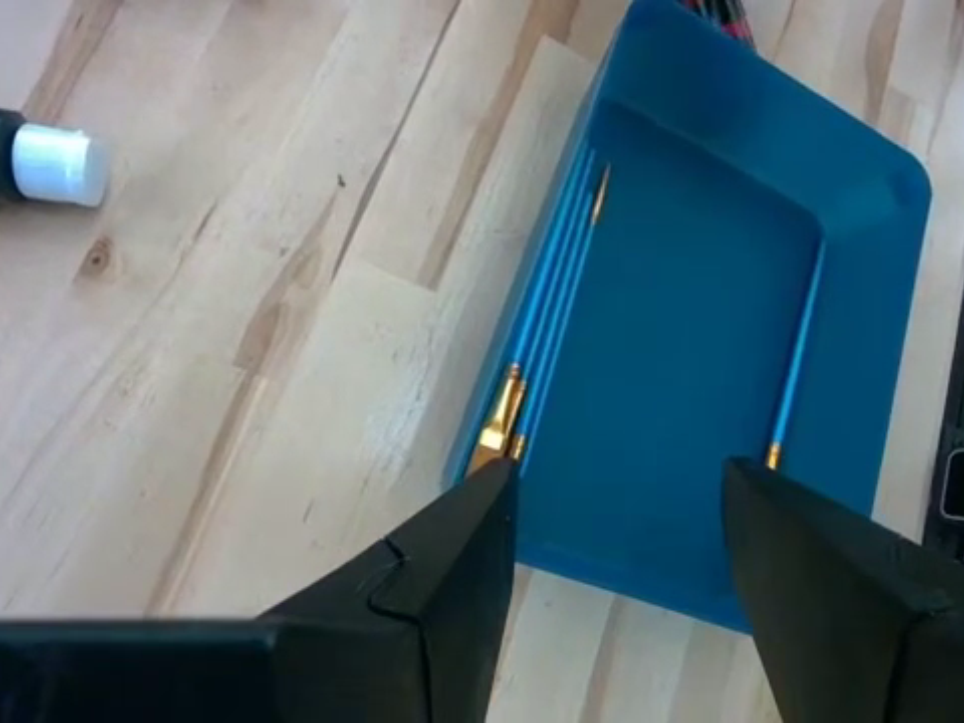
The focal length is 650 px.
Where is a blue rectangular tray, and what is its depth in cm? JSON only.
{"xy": [754, 177], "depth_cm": 37.7}
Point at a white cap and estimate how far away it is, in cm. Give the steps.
Pixel: (59, 157)
Edge pixels: (55, 200), (64, 132)
Size in the image = sqrt((64 - 55)^2 + (200 - 132)^2) = 69 px
Actual size: about 2.4 cm
Depth = focal length * actual size / size in the image = 650 * 2.4 / 69 = 22.6 cm
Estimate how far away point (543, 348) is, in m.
0.31
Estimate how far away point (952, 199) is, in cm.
44.1
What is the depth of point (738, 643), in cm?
33.5
